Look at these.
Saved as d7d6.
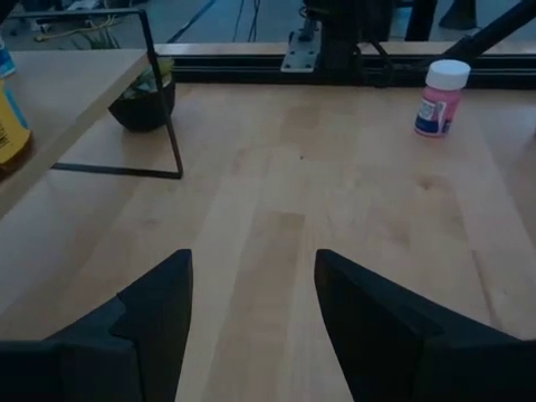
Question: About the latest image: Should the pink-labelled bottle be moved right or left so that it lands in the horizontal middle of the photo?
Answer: left

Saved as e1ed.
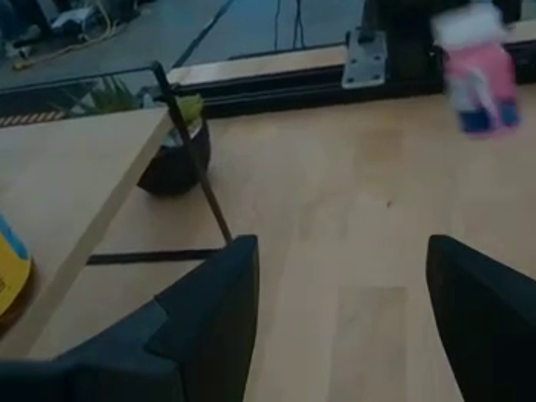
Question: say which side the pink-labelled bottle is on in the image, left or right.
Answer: right

